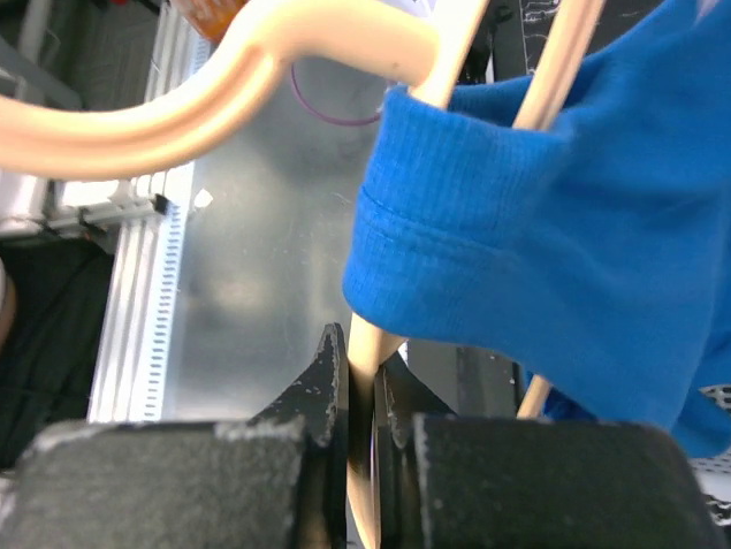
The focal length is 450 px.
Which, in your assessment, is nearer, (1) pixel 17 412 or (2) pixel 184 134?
(2) pixel 184 134

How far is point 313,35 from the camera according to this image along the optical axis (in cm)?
8.2

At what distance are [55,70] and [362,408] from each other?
2.860 metres

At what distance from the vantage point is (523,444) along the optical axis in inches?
1.28

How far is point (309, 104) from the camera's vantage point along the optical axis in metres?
0.673

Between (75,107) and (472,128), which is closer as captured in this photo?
(472,128)

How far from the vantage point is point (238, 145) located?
27.40 inches

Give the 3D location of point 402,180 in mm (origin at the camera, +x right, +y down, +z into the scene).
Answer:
(7, -18, 88)

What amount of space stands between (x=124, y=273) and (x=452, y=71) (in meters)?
0.735

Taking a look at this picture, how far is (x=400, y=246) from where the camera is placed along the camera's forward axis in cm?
9.3

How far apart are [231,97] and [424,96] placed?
36 millimetres

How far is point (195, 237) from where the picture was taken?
67.6cm

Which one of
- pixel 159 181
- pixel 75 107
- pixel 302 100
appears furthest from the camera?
pixel 75 107

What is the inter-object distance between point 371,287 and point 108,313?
718mm

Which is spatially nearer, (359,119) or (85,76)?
(359,119)

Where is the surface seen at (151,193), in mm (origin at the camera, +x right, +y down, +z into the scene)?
(-330, -124, 696)

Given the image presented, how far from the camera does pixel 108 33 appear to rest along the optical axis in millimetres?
2263

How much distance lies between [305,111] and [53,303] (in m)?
0.547

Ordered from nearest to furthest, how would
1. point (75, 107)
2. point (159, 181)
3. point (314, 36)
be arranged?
point (314, 36) → point (159, 181) → point (75, 107)

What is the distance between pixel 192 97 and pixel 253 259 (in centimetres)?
56.3

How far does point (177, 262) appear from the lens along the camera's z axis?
2.212 ft

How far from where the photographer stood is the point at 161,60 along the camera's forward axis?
0.806 m

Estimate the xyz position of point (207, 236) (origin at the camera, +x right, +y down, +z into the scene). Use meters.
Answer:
(-0.234, -0.056, 0.669)
